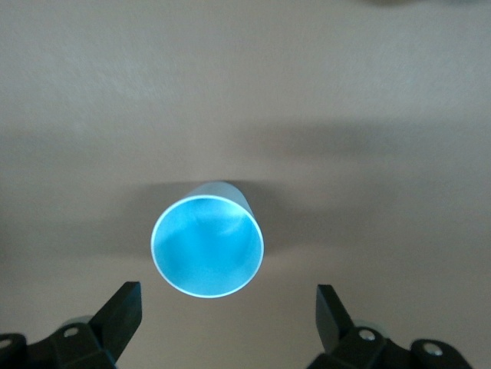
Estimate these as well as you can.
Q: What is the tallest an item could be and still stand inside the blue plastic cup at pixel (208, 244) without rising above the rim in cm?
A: 7.6 cm
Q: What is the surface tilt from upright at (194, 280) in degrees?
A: 9°
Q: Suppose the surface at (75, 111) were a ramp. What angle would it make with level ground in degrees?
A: 0°
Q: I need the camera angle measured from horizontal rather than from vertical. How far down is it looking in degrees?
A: 75°
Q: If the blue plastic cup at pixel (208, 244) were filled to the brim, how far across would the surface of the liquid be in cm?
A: 7.4 cm
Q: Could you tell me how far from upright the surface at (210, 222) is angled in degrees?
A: 84°
